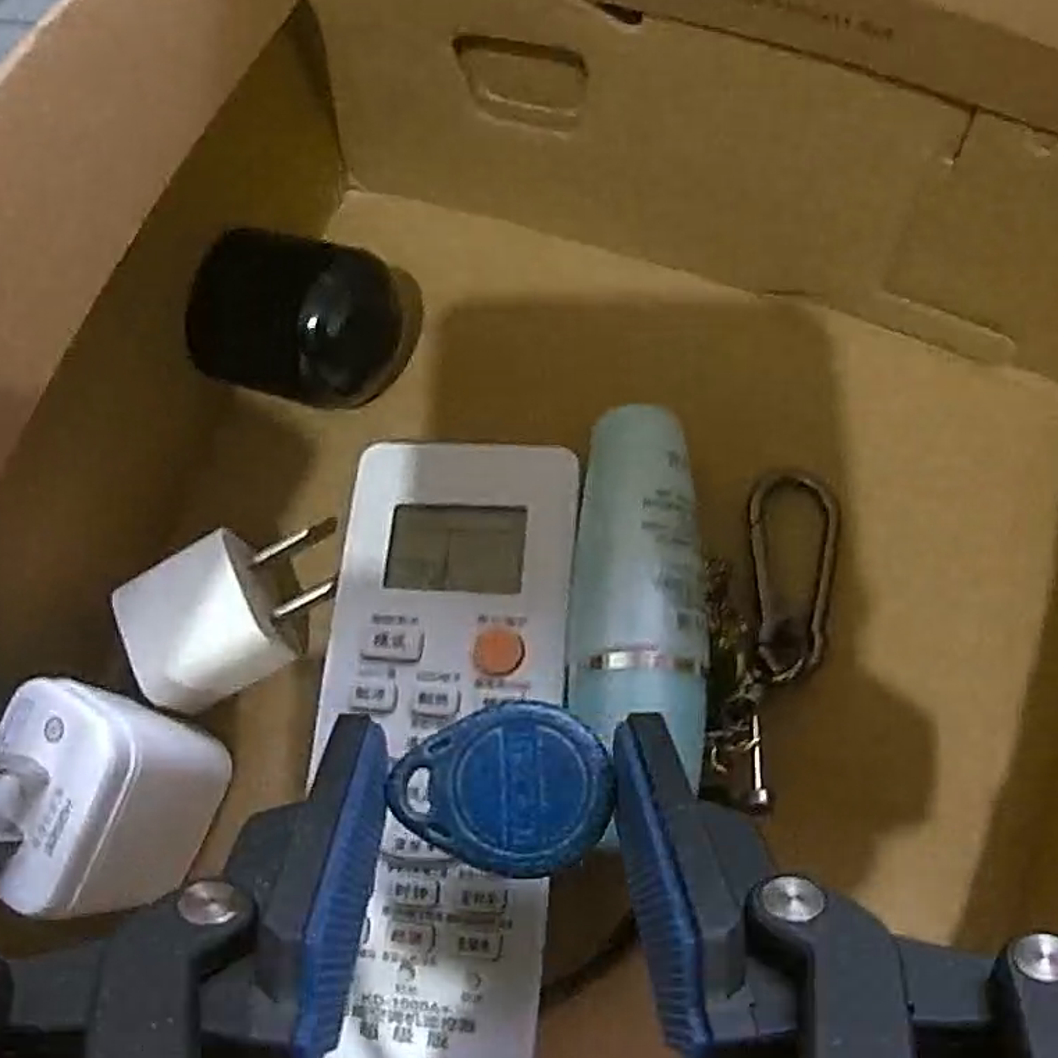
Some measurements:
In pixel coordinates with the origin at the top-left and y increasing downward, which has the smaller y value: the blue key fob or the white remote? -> the white remote
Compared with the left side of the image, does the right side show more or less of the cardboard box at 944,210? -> more
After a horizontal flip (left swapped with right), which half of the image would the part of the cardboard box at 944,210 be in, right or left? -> left
